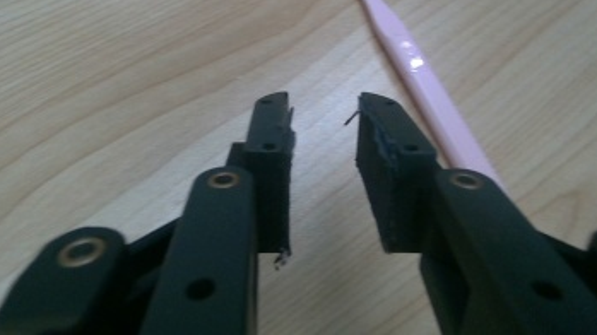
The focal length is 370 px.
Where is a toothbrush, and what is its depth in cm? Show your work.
Location: (404, 53)
Endpoints: (393, 62), (419, 47)
Apparent size = √((419 - 393)² + (62 - 47)²) = 30 px
Physical size ≈ 1.3 cm
Depth = focal length · physical size / apparent size = 370 · 1.3 / 30 = 16.0 cm
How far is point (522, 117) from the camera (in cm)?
15.4
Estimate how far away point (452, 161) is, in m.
0.143
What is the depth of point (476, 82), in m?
0.159
